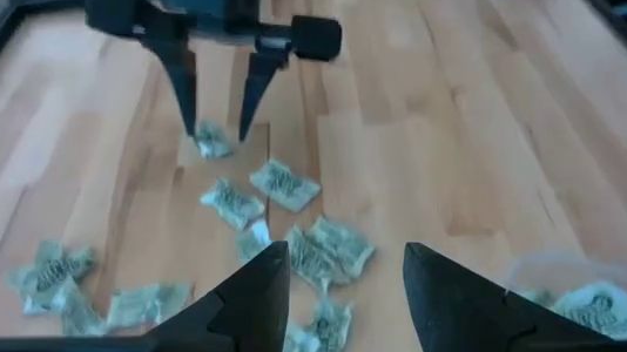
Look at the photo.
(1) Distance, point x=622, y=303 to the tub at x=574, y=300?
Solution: Around 2.1 centimeters
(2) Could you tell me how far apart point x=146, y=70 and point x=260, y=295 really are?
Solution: Around 43.6 centimeters
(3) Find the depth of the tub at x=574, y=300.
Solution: Around 20.3 centimeters
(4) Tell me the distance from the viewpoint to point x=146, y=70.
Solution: Around 44.1 centimeters
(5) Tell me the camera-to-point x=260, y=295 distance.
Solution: Around 7.2 centimeters
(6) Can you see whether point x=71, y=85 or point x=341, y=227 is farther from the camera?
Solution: Point x=71, y=85
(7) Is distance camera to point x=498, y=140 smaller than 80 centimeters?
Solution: Yep
